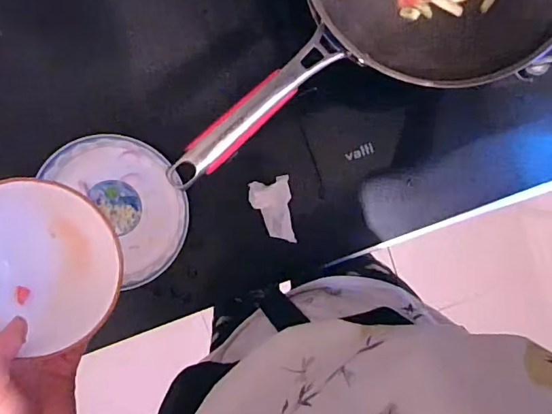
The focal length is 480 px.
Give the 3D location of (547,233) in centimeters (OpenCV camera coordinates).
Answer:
(89.4, 8.8, 157.3)

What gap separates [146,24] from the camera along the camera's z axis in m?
0.82

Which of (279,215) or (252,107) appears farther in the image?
(279,215)

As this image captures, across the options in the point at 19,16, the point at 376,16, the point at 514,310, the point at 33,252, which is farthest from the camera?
the point at 514,310

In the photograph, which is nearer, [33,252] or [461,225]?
[33,252]

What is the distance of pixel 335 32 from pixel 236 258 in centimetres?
42.8

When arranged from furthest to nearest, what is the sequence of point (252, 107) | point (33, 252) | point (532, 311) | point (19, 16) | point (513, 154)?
point (532, 311) → point (19, 16) → point (513, 154) → point (252, 107) → point (33, 252)

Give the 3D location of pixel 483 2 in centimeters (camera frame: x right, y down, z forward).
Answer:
(26.1, -25.7, 60.0)

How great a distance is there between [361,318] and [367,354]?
0.11 m

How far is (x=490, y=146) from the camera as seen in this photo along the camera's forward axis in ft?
2.25

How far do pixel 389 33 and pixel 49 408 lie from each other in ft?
1.88

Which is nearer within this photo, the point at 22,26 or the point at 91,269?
the point at 91,269

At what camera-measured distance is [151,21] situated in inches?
32.28

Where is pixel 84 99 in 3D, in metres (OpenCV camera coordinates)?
(-0.342, -0.191, 0.853)

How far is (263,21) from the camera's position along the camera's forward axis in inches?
26.21

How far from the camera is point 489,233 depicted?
1.29 m

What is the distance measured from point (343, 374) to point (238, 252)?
0.47 m

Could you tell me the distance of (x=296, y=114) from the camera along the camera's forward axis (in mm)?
846

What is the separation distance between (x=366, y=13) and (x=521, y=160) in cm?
30.4

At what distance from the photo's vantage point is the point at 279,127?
2.764ft

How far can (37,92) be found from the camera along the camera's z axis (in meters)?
0.82

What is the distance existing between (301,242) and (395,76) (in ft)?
1.33

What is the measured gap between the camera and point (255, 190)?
65.7 centimetres
